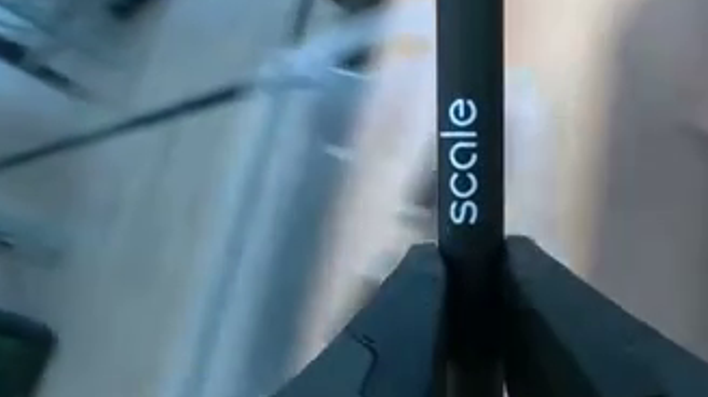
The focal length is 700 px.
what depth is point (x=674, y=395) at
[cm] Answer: About 6.0 centimeters.
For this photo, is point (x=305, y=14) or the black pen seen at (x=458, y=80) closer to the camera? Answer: That would be the black pen seen at (x=458, y=80).
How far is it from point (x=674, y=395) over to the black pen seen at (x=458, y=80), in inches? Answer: Just about 2.0 inches.
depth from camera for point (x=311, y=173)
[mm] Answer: 392 millimeters or so.
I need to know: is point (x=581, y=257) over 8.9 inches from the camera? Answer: Yes
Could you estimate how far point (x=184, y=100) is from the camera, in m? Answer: Around 2.549 meters.
